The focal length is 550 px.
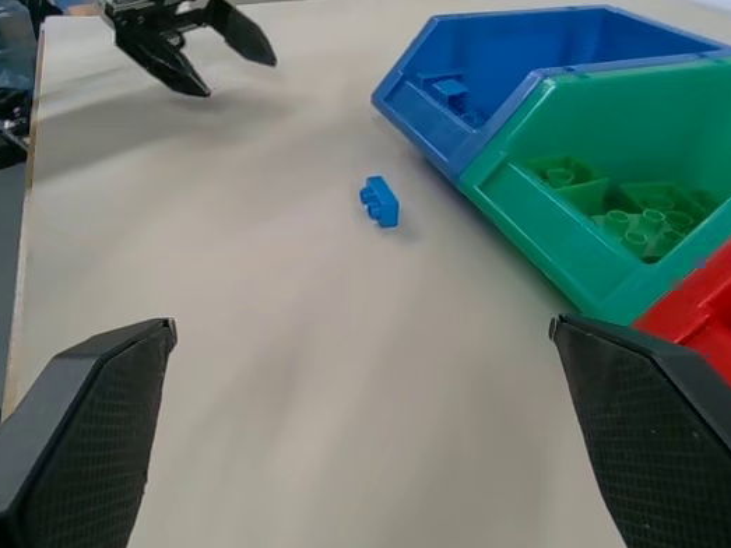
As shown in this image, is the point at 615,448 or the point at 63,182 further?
the point at 63,182

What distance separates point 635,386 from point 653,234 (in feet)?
0.611

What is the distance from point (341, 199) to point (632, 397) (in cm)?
25.4

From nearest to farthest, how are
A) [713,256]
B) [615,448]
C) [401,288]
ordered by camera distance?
[615,448], [713,256], [401,288]

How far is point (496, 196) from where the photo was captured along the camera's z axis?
10.52 inches

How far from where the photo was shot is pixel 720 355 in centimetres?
17.9

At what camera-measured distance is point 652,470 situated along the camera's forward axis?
0.244ft

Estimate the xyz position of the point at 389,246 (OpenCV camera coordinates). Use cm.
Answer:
(1.2, -1.4, 28.5)

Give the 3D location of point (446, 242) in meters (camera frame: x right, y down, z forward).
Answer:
(0.042, -0.016, 0.290)

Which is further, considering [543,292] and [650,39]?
[650,39]

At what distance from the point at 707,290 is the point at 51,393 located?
0.192 meters

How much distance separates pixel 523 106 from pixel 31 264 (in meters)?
0.249

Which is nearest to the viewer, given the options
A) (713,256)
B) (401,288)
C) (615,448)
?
(615,448)

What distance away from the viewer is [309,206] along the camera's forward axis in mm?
313

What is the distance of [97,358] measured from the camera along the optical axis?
0.240 ft

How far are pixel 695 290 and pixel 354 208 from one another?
6.93 inches

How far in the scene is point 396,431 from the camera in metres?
0.196

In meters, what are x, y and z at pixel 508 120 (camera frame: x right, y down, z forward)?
(0.069, -0.075, 0.274)

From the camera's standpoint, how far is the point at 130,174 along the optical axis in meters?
0.332

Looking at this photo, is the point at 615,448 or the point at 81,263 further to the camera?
the point at 81,263

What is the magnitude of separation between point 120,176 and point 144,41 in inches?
4.77

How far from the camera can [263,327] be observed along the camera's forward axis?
0.234 m

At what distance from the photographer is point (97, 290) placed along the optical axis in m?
0.248
